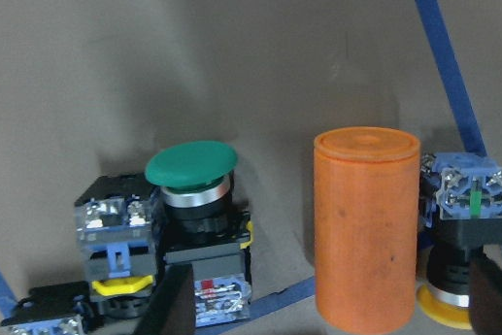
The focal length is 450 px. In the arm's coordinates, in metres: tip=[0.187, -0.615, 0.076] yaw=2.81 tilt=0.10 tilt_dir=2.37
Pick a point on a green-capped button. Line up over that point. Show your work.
Green-capped button: at (191, 166)
Where the gripper would land: (312, 224)
Gap right in the picture ≈ -0.052 m
Gap up in the picture ≈ 0.030 m
Picture right, in the arm's axes = (cos(yaw), sin(yaw)) = (cos(2.81), sin(2.81)) = (-0.946, 0.326)
Picture up, in the arm's axes = (-sin(yaw), cos(yaw)) = (-0.326, -0.946)
Move = gap right × picture right + gap up × picture up = -0.052 × (-0.946, 0.326) + 0.030 × (-0.326, -0.946) = (0.039, -0.045) m
New position = tip + move = (0.187, -0.615) + (0.039, -0.045) = (0.226, -0.660) m
Distance to move = √(0.039² + (-0.045)²) = 0.060 m
Lined up before moving (within 0.02 m)? 0.060 ≥ 0.02, so no
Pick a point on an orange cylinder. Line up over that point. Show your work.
Orange cylinder: at (365, 229)
Where the gripper would land: (312, 224)
Gap right in the picture ≈ 0.021 m
Gap up in the picture ≈ 0.002 m
Picture right, in the arm's axes = (cos(yaw), sin(yaw)) = (cos(2.81), sin(2.81)) = (-0.946, 0.326)
Picture up, in the arm's axes = (-sin(yaw), cos(yaw)) = (-0.326, -0.946)
Move = gap right × picture right + gap up × picture up = 0.021 × (-0.946, 0.326) + 0.002 × (-0.326, -0.946) = (-0.021, 0.005) m
New position = tip + move = (0.187, -0.615) + (-0.021, 0.005) = (0.166, -0.610) m
Distance to move = √((-0.021)² + 0.005²) = 0.022 m
Lined up before moving (within 0.02 m)? 0.022 ≥ 0.02, so no
